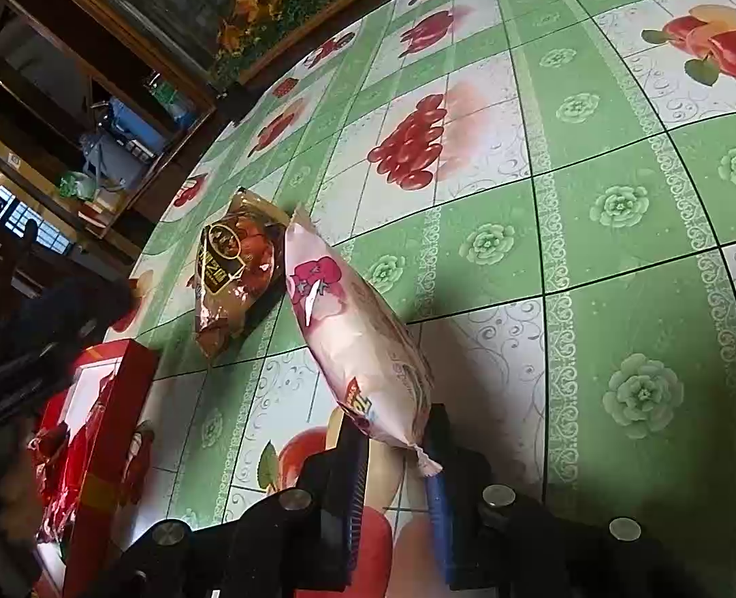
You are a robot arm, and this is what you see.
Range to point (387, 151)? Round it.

about 24 cm

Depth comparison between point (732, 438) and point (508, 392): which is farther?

point (508, 392)

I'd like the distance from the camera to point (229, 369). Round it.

about 23 cm

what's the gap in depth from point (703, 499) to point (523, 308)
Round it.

about 6 cm

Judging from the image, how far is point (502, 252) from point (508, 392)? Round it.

about 5 cm

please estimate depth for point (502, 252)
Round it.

about 15 cm

